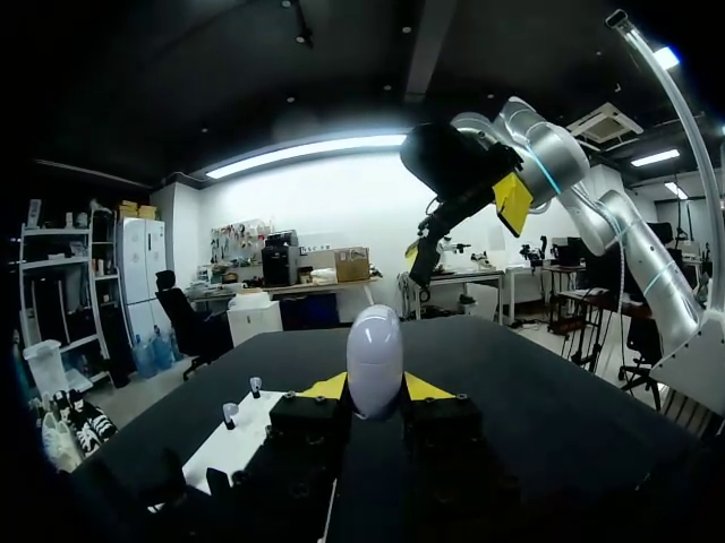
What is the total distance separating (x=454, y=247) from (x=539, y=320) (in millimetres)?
1617

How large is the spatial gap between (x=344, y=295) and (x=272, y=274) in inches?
38.54

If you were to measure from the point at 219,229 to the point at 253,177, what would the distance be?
0.96 meters

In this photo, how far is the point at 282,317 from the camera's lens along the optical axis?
2597 millimetres

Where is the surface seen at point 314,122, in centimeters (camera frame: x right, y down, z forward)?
(-86.7, -217.7, 258.4)

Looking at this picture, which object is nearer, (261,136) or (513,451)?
(513,451)

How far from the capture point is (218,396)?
0.947 ft

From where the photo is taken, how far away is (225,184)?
3018 millimetres

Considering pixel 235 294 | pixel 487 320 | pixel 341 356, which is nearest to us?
pixel 341 356

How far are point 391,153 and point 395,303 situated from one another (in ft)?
6.97

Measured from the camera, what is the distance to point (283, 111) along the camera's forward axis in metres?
2.39

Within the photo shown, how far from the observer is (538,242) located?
3057mm

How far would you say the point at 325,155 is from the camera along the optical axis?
9.777 ft

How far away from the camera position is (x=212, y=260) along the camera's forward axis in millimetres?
3048

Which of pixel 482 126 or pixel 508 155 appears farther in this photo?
pixel 482 126

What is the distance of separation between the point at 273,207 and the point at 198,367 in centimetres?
232.0

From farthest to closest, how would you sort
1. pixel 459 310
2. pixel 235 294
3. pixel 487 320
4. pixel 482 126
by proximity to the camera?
pixel 459 310, pixel 235 294, pixel 487 320, pixel 482 126

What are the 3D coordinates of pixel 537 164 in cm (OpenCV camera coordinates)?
(24.0, -18.2, 26.9)

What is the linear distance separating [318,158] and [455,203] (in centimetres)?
342.2

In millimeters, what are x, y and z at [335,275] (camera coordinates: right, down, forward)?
(-464, -102, 2548)

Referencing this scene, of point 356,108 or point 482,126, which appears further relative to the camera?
point 356,108

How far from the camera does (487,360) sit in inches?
14.69

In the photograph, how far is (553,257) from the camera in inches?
111.07
